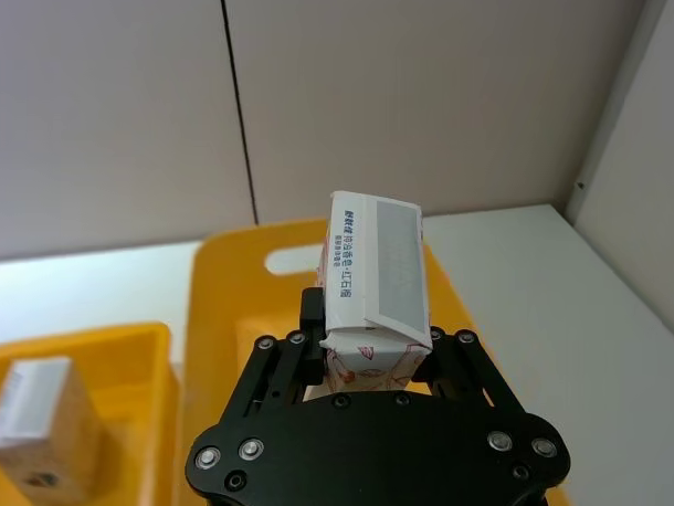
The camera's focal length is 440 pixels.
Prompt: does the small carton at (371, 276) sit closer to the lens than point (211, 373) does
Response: yes

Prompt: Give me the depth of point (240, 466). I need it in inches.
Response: roughly 4.1 inches

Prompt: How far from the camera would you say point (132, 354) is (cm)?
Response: roughly 35.6 centimetres

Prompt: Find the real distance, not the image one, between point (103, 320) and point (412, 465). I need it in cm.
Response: roughly 42.7 centimetres

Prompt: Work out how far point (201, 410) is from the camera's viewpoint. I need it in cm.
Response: roughly 29.4 centimetres

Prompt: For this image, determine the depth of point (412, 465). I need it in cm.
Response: roughly 10.1 centimetres

